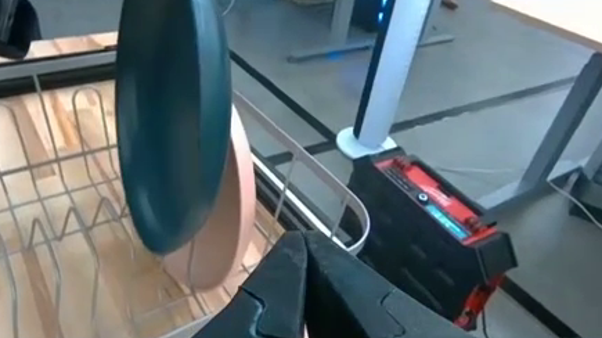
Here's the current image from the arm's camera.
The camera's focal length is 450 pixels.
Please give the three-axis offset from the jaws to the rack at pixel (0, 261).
Left: 25.9 cm, down: 16.1 cm and forward: 25.6 cm.

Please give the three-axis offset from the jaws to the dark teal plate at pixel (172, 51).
Left: 8.0 cm, up: 2.6 cm and forward: 22.1 cm.

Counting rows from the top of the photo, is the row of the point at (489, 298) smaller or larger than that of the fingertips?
Larger.

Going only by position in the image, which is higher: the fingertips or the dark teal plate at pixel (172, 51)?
The dark teal plate at pixel (172, 51).

